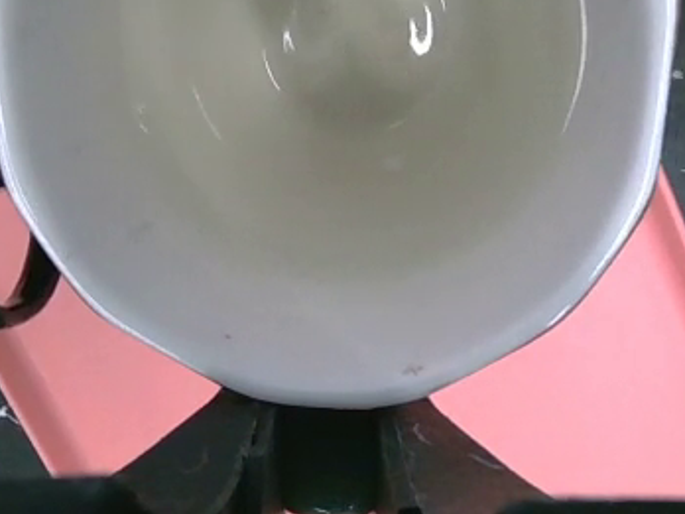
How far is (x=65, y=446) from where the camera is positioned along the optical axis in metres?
0.269

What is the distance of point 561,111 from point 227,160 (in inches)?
1.79

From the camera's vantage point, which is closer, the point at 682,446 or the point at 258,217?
the point at 258,217

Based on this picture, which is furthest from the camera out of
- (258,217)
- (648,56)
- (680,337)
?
(680,337)

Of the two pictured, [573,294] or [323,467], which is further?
[323,467]

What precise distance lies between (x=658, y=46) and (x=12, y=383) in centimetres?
24.1

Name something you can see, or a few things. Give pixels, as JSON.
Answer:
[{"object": "mug", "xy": [327, 73]}]

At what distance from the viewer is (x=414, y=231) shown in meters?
0.106

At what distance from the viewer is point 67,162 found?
99 mm

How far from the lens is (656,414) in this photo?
245 millimetres

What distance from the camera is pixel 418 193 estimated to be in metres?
0.108

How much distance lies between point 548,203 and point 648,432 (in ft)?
0.584

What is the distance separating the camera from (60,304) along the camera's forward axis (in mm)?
260

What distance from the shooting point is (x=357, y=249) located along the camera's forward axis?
0.106 meters

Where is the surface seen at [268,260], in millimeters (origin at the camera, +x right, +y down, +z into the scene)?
(-10, 1, 106)

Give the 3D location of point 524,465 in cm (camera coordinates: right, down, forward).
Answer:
(6.1, 7.0, 25.5)

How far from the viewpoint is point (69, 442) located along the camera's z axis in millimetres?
269

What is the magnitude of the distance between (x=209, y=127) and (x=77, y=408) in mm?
190
